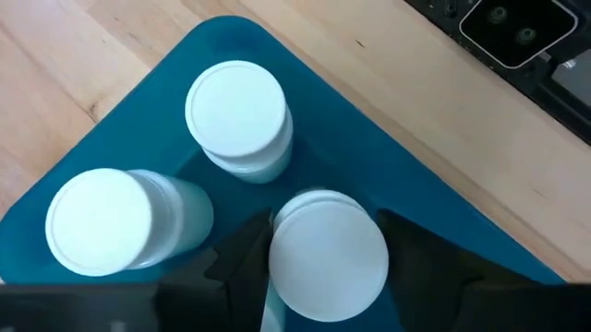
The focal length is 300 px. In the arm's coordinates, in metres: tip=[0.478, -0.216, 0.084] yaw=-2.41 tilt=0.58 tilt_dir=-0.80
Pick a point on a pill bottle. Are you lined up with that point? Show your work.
Pill bottle: at (330, 255)
Where the gripper would land: (325, 220)
Offset right in the image ≈ -0.001 m
Offset up in the image ≈ -0.011 m
Image right, in the arm's axes = (cos(yaw), sin(yaw)) = (cos(-2.41), sin(-2.41)) = (-0.744, -0.668)
Image up, in the arm's axes = (-sin(yaw), cos(yaw)) = (0.668, -0.744)
Move = offset right × image right + offset up × image up = -0.001 × (-0.744, -0.668) + (-0.011) × (0.668, -0.744) = (-0.007, 0.009) m
Target = tip + move = (0.478, -0.216) + (-0.007, 0.009) = (0.471, -0.207) m
Length of the move = √((-0.007)² + 0.009²) = 0.011 m
Lined up (within 0.02 m)? 0.011 < 0.02, so yes
